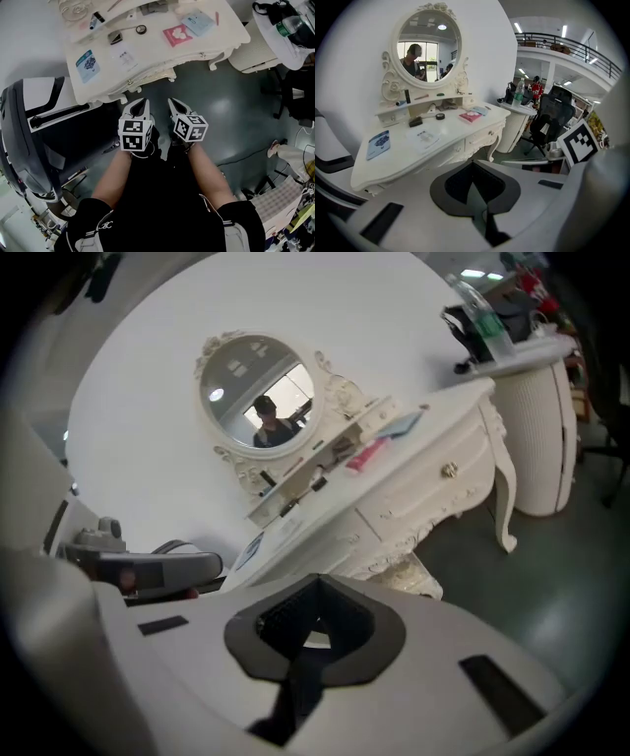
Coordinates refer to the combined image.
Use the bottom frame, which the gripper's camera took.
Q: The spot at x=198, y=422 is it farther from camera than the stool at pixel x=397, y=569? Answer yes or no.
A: yes
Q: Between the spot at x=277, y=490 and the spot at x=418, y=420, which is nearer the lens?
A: the spot at x=418, y=420
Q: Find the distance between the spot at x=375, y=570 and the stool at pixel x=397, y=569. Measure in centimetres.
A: 14.9 centimetres
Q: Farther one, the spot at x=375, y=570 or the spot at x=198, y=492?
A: the spot at x=198, y=492
